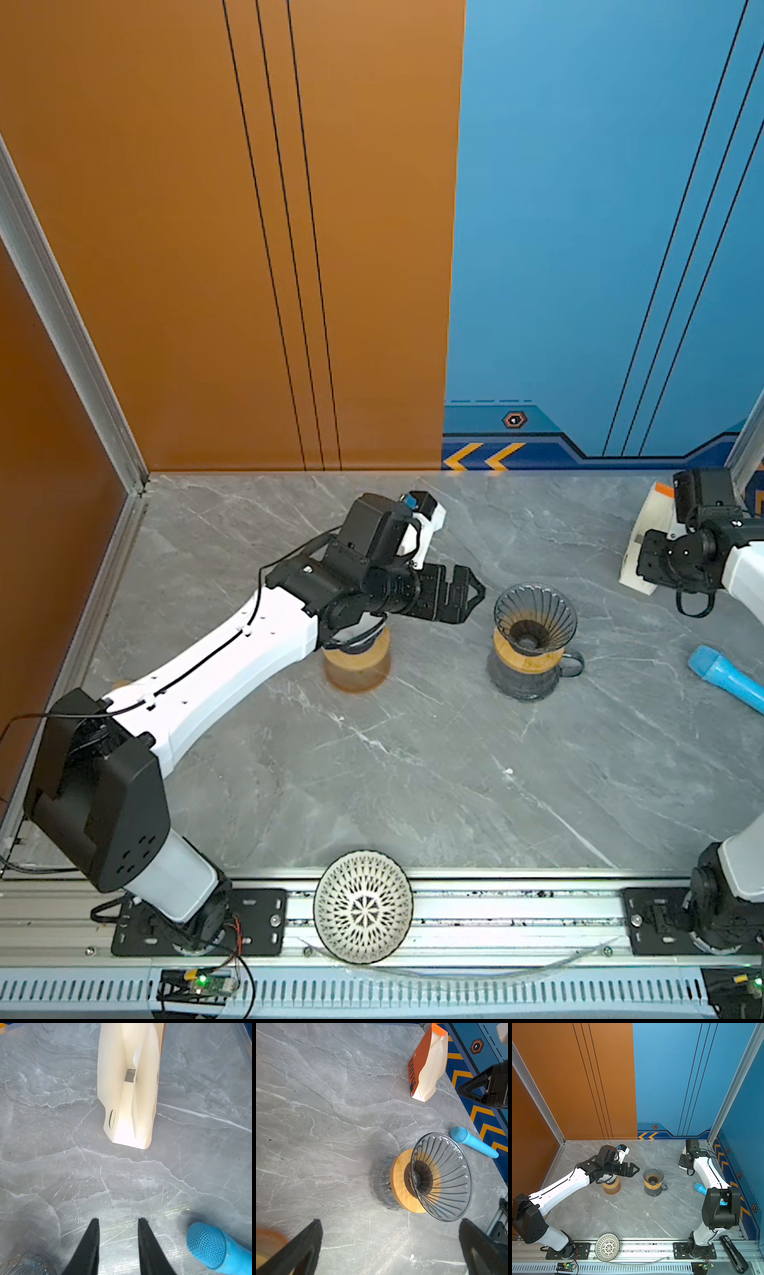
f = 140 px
the dripper cone at (441, 1175) distance along gripper axis: 0.128 metres
side shift to align with the dripper cone at (441, 1175): 0.086 metres to the right
